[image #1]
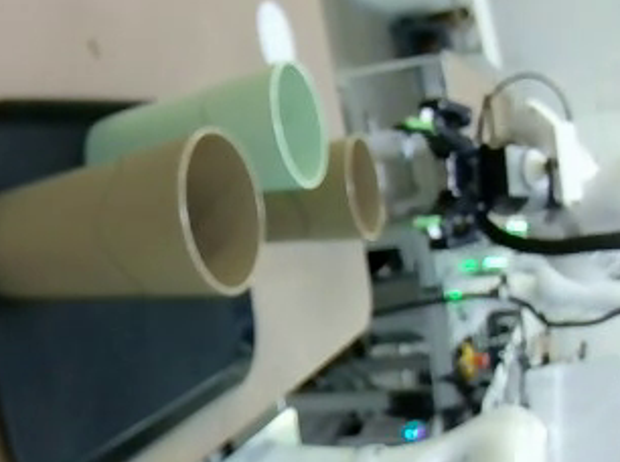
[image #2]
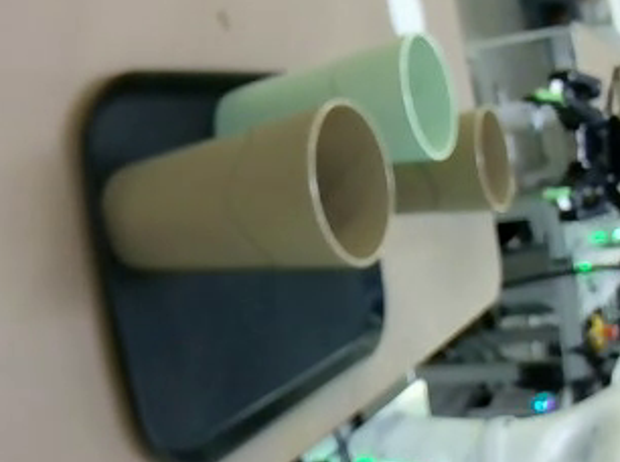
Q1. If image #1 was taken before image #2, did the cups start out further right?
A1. no

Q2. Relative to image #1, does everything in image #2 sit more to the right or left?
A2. right

